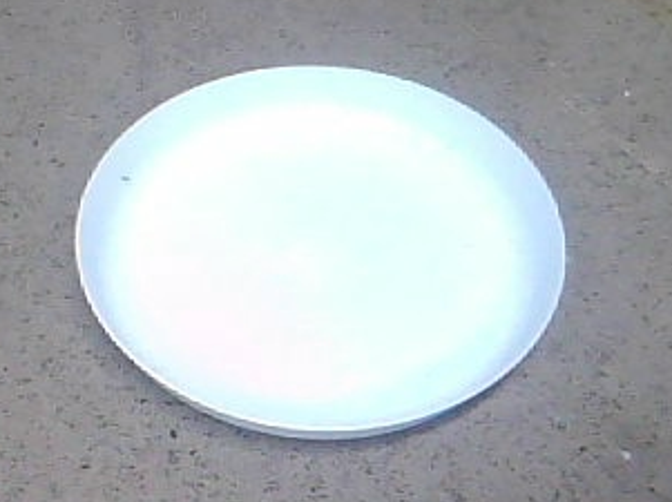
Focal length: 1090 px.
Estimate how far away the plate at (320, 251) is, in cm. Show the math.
Physical span ~ 18.1 cm
Edges: (77, 253), (563, 253)
Apparent span = 563 - 77 = 486 px
Depth = focal length * physical span / apparent span = 1090 * 18.1 / 486 = 40.6 cm
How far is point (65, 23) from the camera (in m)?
0.520
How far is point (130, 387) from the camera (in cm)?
39.6
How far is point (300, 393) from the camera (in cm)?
38.7
